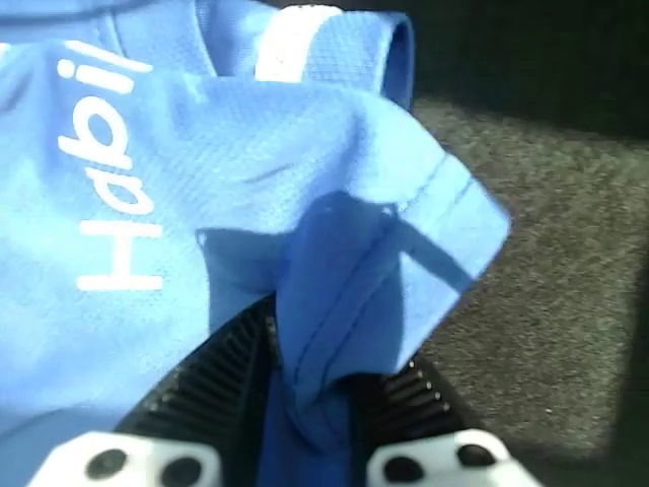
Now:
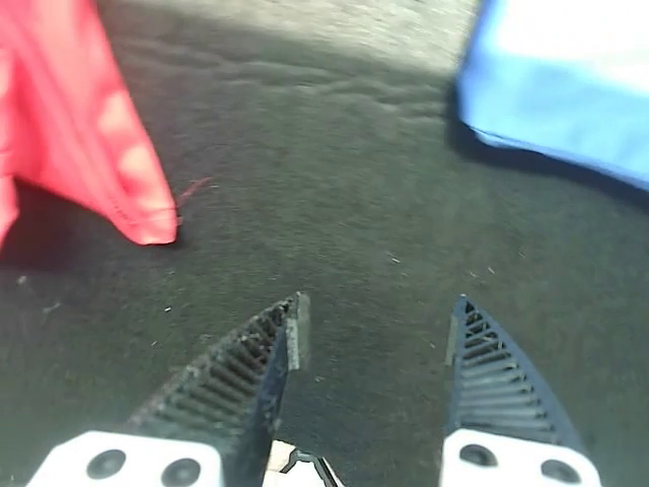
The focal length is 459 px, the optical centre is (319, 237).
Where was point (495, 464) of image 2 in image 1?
on the gripper
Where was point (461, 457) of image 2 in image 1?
on the gripper
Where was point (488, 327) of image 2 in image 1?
on the gripper
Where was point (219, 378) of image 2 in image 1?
on the gripper
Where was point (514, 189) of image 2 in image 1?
out of view
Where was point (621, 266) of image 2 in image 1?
out of view
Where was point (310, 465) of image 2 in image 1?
out of view
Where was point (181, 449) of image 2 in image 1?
on the gripper
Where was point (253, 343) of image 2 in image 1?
on the gripper
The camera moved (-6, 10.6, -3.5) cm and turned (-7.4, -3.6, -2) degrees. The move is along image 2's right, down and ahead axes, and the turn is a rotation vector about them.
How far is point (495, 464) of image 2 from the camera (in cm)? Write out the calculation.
In image 1: it moves with the camera, so can't triangulate
Estimated depth ≈ 7.3 cm
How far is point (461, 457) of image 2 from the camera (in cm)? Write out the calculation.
In image 1: it moves with the camera, so can't triangulate
Estimated depth ≈ 7.5 cm
